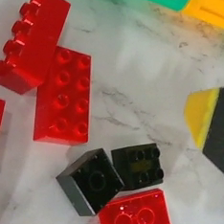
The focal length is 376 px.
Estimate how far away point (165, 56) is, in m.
0.356
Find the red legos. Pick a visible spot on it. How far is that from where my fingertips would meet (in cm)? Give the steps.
Where the fingertips would meet: at (147, 202), depth ≈ 9.5 cm
Red legos: at (61, 96), depth ≈ 24.3 cm
Forward = object depth - fingertip depth = 24.3 - 9.5 = 14.8 cm
Right of the fingertips ≈ -5.4 cm
Down from the fingertips ≈ -2.3 cm
Distance = sqrt(forward^2 + right^2 + down^2) = sqrt(14.8^2 + (-5.4)^2 + (-2.3)^2) = 15.9 cm
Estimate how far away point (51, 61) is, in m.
0.246
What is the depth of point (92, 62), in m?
0.296
